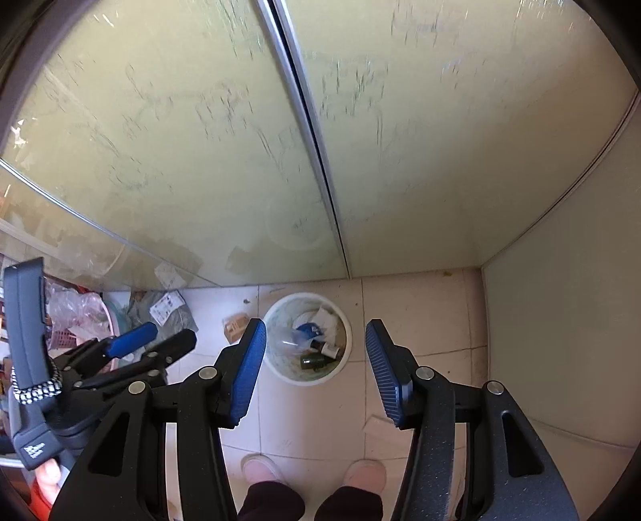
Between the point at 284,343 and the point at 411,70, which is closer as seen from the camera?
the point at 411,70

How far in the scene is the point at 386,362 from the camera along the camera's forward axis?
84 millimetres

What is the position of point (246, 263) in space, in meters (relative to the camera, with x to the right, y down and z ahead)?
(-0.105, -0.003, 0.380)

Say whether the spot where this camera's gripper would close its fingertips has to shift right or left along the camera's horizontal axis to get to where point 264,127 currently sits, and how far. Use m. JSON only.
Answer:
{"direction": "left", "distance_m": 0.030}

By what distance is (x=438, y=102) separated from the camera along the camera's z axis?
10.4cm

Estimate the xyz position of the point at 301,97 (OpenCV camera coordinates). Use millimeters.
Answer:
(-6, -90, 111)

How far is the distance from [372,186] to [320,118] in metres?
0.083

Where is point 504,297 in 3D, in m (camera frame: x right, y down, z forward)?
(0.383, 0.066, 0.383)

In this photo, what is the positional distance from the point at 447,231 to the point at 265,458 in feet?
2.337

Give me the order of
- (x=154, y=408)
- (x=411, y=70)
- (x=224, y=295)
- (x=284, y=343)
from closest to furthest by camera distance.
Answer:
(x=154, y=408)
(x=411, y=70)
(x=284, y=343)
(x=224, y=295)

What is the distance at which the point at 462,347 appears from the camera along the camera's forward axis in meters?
0.498

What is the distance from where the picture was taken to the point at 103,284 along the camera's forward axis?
563 millimetres

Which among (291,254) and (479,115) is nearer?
(479,115)

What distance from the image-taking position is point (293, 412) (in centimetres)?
56.8

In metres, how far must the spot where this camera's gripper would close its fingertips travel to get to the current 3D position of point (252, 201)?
0.134

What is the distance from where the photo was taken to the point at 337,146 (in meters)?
0.147

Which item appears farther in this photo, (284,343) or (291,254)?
(284,343)

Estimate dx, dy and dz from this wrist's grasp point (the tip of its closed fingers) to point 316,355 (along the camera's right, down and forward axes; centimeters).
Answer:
(0.7, 17.7, 42.8)

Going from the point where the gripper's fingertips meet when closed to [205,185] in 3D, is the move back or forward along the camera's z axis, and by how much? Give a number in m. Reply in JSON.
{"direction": "forward", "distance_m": 0.049}

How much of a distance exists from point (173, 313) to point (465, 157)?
79.4cm

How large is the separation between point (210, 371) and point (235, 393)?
0.011m

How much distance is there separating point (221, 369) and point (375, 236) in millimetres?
247

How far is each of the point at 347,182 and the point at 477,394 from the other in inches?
6.62

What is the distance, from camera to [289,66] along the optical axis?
3.54 inches

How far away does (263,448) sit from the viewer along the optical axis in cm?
54.7

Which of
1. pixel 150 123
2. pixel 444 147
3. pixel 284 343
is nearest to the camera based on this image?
pixel 150 123

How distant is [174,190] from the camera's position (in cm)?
17.8
